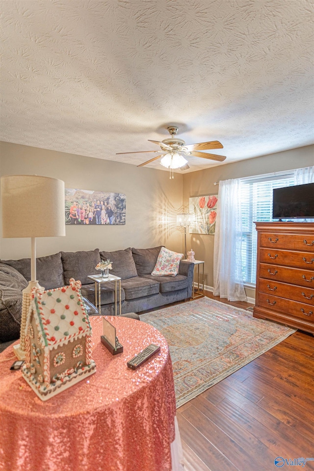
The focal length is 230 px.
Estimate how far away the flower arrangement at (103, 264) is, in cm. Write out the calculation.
Edges: (95, 267), (112, 267)
True span across the line of sight ≈ 23.9 cm
Span in the image = 112 - 95 = 17 px
Distance = focal length * true span / span in the image = 230 * 23.9 / 17 = 323.4 cm
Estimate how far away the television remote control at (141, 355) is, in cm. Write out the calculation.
Edges: (128, 367), (158, 345)
True span across the line of sight ≈ 16.8 cm
Span in the image = sqrt((158 - 128)^2 + (367 - 345)^2) = 37 px
Distance = focal length * true span / span in the image = 230 * 16.8 / 37 = 104.4 cm
